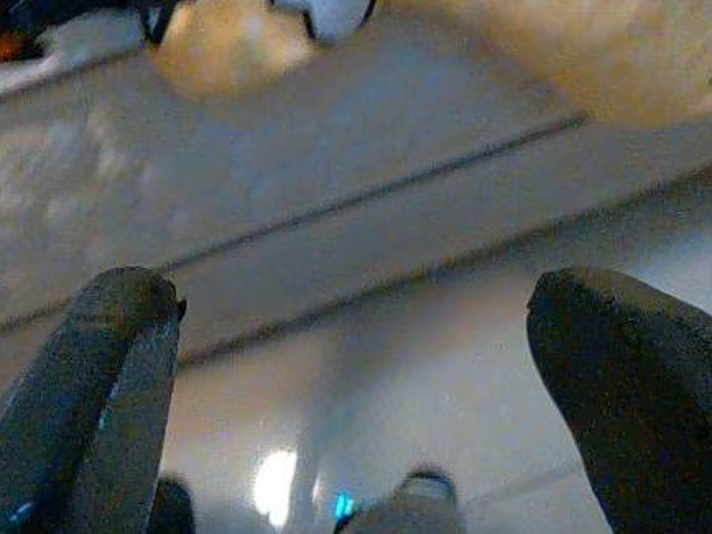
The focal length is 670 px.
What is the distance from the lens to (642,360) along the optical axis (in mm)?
77

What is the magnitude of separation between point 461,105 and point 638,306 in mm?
418

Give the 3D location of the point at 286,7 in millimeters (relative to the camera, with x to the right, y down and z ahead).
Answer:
(-35, -130, 328)

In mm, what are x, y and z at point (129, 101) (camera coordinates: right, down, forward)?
(-130, -95, 373)

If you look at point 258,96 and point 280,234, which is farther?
point 280,234

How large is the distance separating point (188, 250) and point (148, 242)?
38 mm

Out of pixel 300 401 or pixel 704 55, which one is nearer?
pixel 704 55

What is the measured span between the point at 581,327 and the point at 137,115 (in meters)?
0.35

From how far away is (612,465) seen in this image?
8.6 cm

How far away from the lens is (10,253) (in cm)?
45.1

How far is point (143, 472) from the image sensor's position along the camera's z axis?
8.2 centimetres

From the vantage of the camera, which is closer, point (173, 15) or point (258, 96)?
point (173, 15)

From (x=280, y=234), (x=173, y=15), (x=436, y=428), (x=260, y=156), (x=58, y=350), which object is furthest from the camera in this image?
(x=436, y=428)

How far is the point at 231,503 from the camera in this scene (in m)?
0.71

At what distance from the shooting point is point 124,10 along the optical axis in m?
0.30

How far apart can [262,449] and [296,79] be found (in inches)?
17.87

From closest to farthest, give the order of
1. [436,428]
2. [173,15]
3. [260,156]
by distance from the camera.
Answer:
[173,15] < [260,156] < [436,428]

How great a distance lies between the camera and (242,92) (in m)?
0.36

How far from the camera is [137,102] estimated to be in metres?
0.38

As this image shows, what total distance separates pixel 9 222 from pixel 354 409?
0.42m

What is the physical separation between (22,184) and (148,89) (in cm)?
10.6

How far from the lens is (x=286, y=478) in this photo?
2.340ft

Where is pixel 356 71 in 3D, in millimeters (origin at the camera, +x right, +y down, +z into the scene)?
(0, -120, 408)
